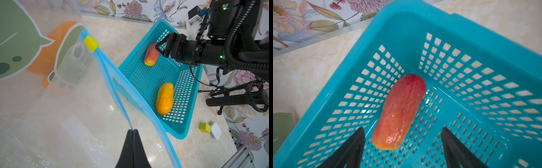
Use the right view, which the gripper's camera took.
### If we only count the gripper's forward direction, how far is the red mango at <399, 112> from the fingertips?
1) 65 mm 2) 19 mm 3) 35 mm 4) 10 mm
3) 35 mm

